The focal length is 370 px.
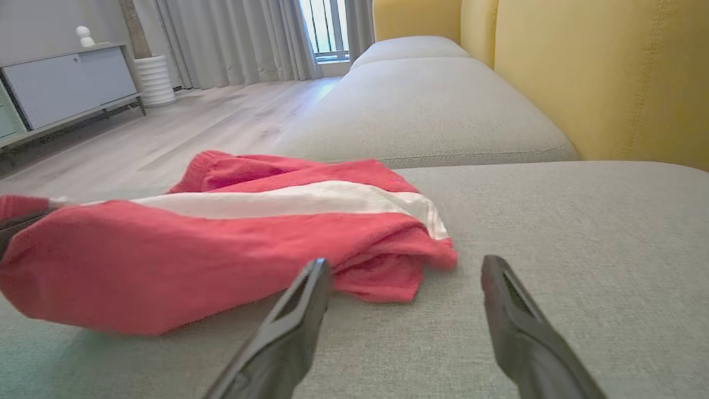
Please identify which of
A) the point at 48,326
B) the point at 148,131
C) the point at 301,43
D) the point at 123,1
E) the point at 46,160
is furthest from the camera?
the point at 301,43

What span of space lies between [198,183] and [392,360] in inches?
8.11

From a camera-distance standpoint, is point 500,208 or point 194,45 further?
point 194,45

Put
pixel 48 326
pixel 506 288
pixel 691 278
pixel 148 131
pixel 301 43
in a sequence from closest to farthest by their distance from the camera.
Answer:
pixel 506 288 → pixel 691 278 → pixel 48 326 → pixel 148 131 → pixel 301 43

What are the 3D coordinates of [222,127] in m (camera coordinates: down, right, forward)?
(-0.426, -0.785, 2.411)

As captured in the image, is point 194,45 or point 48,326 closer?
point 48,326

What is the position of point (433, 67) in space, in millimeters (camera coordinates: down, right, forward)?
(-420, 254, 1210)

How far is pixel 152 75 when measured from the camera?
321.4cm

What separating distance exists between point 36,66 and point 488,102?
248.1 centimetres

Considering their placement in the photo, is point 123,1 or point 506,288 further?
point 123,1

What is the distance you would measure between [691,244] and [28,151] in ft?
10.16

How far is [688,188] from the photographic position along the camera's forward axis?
33.9 centimetres

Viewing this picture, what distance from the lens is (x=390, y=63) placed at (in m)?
1.37

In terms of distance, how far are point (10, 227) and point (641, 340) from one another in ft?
1.13

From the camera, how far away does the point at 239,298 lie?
21.9 centimetres

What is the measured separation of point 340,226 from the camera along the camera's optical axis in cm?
23.7

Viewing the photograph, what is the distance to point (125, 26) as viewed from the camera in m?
3.36

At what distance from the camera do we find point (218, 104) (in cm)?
311.3

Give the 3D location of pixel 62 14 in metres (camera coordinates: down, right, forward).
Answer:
(-1.249, -1.969, 2.810)

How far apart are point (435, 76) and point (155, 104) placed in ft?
9.56

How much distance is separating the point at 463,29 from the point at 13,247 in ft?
8.23

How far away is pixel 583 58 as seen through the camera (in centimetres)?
63.0

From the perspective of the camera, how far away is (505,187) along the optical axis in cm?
37.0
